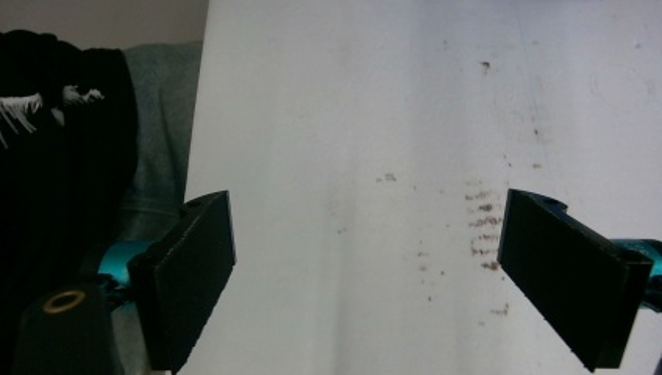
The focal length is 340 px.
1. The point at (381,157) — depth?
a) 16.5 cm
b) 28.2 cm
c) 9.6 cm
b
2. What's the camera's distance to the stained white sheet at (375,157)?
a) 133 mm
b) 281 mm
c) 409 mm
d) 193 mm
b
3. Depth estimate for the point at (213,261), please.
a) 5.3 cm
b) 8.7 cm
b
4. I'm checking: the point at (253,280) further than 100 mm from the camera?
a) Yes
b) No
a
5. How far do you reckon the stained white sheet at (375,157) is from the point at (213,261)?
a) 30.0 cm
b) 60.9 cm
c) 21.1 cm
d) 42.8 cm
c
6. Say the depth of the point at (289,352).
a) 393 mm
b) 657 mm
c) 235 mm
c
